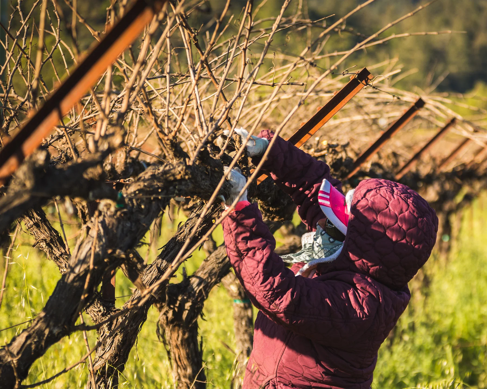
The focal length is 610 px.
Depth to point (279, 148), please. Roughly is fine. Answer in a sentence.
Seen from the camera, point (279, 148) lies at a depth of 2.0 meters.

Depth to the patterned scarf at pixel (314, 247), please. Roughly is fine. Answer in a sentence.
Seen from the camera, the patterned scarf at pixel (314, 247) lies at a depth of 2.0 meters.

Depth to the jacket hood at pixel (386, 234), please. Roughly is fine. Answer in a sentence.
Seen from the camera, the jacket hood at pixel (386, 234) lies at a depth of 1.8 meters.

